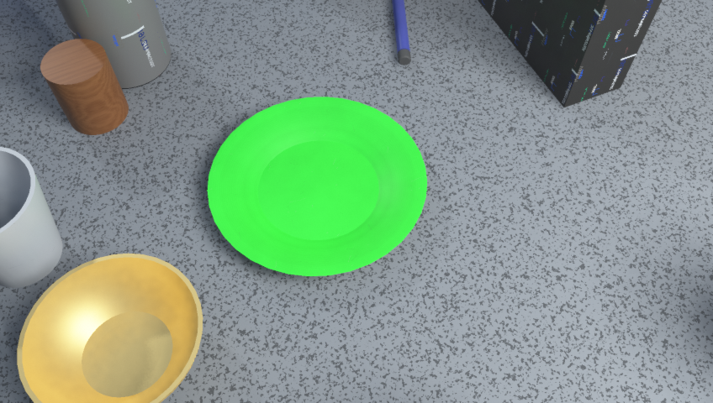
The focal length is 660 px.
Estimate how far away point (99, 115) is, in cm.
54.0
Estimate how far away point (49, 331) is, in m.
0.435
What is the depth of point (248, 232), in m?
0.489
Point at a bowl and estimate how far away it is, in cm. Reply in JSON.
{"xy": [111, 333], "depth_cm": 45.4}
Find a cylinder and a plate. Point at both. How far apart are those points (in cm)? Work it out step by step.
Cylinder: pixel (85, 86), depth ≈ 51.1 cm
Plate: pixel (317, 186), depth ≈ 52.1 cm
Gap across the image ≈ 19.5 cm
Depth gap = 52.1 - 51.1 = 1.0 cm
Straight-line distance = sqrt(gap across the image^2 + depth gap^2) = sqrt(19.5^2 + 1.0^2) = 19.5 cm
